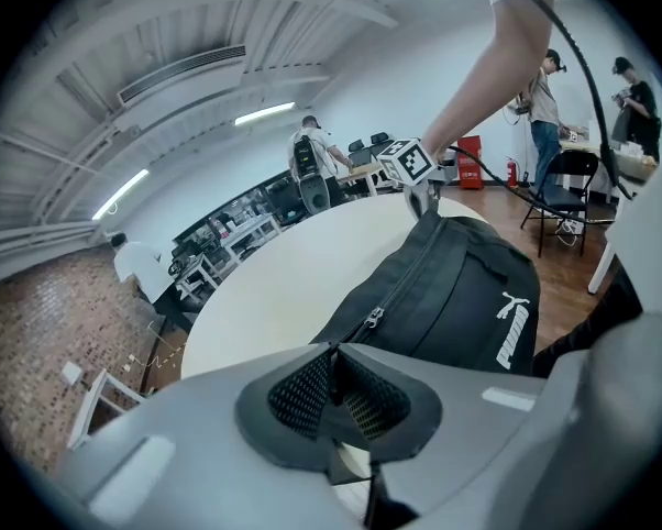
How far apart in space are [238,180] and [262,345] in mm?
4448

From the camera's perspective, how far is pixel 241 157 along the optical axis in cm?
330.1

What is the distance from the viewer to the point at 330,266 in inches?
16.82

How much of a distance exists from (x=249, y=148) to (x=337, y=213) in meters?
4.133

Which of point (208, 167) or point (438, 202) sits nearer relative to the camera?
point (438, 202)

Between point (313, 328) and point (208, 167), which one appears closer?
point (313, 328)

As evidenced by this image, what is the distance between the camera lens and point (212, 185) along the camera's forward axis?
3.194m

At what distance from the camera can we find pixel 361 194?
2.906 meters

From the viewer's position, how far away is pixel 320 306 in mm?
320

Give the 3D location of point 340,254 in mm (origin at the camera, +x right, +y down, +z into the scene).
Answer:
(26, -29, 455)

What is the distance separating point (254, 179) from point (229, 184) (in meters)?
0.637

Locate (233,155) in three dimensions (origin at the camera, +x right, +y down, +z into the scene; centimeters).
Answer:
(-233.3, -260.5, 318.1)

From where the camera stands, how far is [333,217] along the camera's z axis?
0.777 metres

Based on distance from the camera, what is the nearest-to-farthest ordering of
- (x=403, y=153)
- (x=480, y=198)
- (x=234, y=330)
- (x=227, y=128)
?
(x=403, y=153) < (x=234, y=330) < (x=480, y=198) < (x=227, y=128)

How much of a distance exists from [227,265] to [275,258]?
158.64 inches

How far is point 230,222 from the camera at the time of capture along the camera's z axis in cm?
203.4

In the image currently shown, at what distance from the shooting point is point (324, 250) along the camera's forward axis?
0.521 m
